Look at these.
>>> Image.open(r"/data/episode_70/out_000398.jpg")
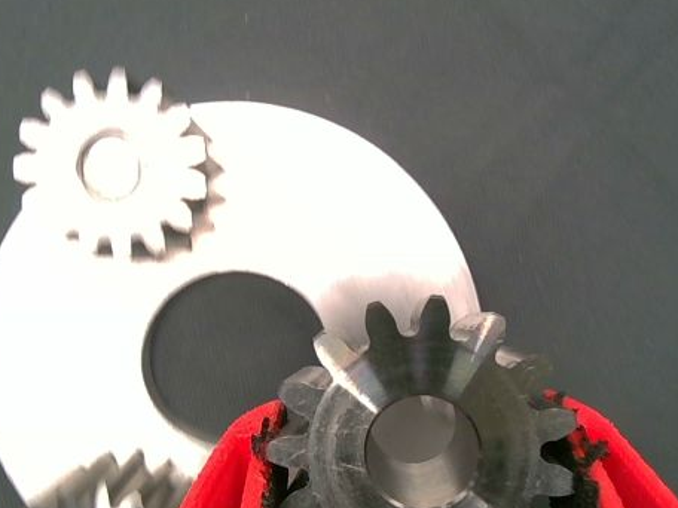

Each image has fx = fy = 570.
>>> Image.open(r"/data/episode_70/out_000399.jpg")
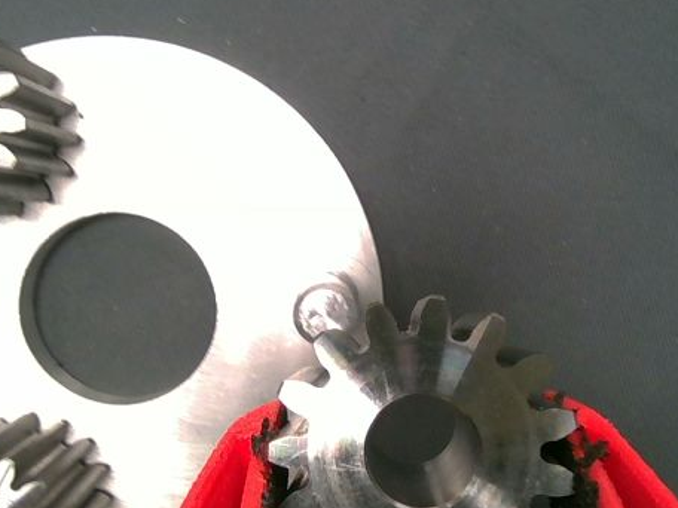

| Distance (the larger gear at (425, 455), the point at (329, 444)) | 2 cm |
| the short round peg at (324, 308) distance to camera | 14 cm |
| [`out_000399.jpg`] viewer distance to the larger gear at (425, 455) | 9 cm |
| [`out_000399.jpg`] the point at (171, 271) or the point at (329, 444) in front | the point at (329, 444) |
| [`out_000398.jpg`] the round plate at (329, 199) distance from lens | 16 cm |
